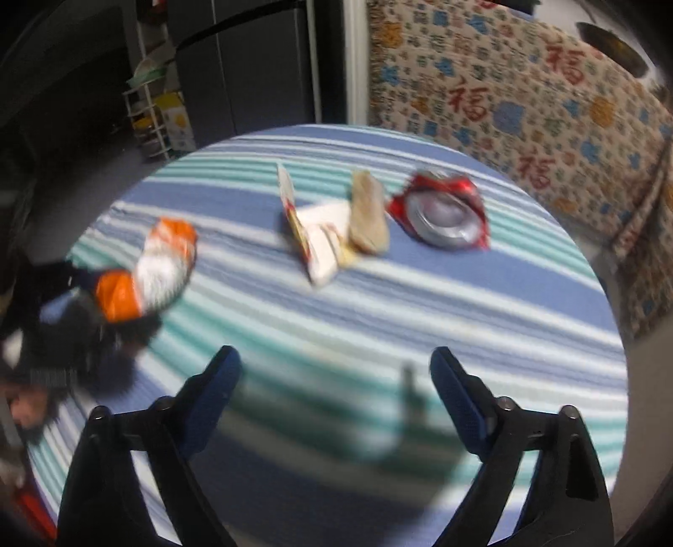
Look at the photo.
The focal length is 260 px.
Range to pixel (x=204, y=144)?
1.201m, roughly.
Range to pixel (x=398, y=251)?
0.197m, roughly.
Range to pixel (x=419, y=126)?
0.658m, roughly.
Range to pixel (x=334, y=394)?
0.132m, roughly.
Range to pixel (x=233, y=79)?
0.772m, roughly.
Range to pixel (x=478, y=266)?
0.186m, roughly.
